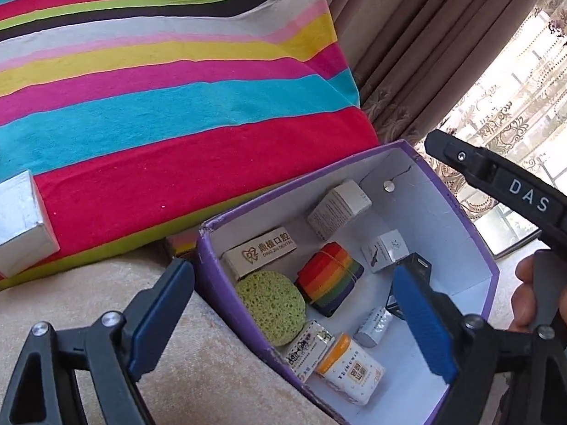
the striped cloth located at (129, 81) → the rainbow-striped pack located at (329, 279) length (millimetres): 279
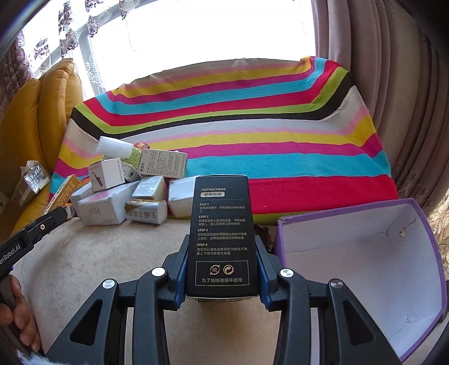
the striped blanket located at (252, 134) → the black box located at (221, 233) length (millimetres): 305
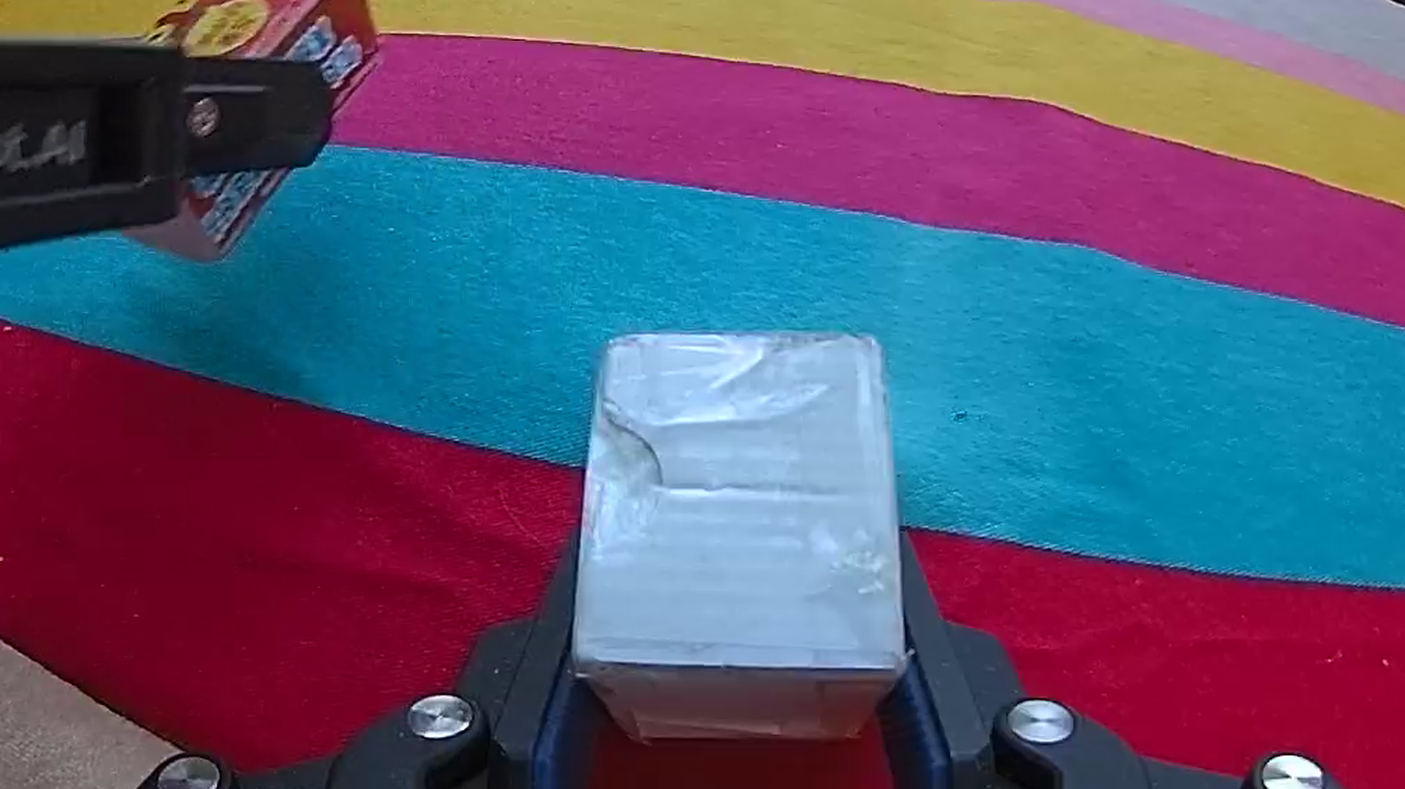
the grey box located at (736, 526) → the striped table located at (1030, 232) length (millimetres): 106
